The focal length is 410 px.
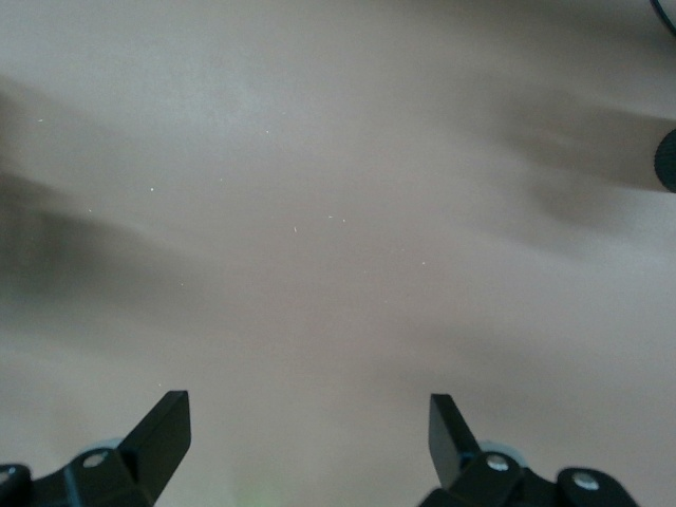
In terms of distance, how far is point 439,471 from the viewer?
0.135 meters

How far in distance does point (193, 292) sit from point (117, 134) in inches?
10.04

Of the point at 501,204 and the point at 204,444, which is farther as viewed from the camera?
the point at 204,444

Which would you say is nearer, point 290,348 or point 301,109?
point 301,109

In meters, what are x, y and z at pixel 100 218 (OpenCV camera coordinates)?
(-0.361, -0.056, 0.612)

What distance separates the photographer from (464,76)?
21.91 inches

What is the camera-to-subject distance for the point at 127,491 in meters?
0.096

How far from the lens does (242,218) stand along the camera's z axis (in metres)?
0.601

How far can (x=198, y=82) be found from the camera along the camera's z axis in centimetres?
57.5

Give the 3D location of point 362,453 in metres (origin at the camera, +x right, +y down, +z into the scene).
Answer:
(0.035, 0.317, 0.650)

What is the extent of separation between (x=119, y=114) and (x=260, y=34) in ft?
0.766

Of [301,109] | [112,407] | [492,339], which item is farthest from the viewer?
[112,407]

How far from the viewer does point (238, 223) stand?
60.3 cm

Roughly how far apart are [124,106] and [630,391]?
2.825 ft

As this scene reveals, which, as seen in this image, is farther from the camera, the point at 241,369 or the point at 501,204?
the point at 241,369

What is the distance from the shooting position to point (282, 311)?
2.033 feet

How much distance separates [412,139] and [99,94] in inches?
17.85

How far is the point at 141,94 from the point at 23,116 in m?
0.181

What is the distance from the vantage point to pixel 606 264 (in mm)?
585

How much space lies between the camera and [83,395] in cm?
65.9

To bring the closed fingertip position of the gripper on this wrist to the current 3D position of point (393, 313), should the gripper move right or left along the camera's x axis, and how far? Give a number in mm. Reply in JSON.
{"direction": "right", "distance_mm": 90}

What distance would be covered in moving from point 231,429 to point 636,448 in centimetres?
63.3

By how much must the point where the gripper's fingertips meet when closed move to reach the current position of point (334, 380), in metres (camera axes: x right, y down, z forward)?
(0.001, 0.135, 0.469)

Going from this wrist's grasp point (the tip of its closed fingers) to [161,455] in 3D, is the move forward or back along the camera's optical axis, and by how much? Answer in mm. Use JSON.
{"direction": "back", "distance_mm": 37}

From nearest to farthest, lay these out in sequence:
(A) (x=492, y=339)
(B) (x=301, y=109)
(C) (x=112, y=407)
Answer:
(B) (x=301, y=109) < (A) (x=492, y=339) < (C) (x=112, y=407)

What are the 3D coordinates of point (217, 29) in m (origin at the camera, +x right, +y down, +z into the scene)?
(-0.172, -0.314, 0.563)

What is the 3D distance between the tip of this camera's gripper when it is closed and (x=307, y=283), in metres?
0.449
